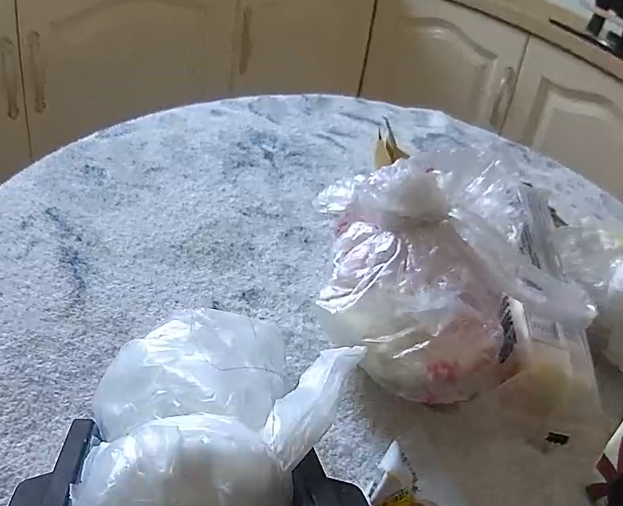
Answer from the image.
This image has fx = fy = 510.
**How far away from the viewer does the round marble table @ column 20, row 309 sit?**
8.4 inches.

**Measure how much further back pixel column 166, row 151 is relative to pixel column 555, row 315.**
5.6 inches.

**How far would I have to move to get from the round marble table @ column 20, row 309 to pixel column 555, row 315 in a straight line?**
9.4 inches.

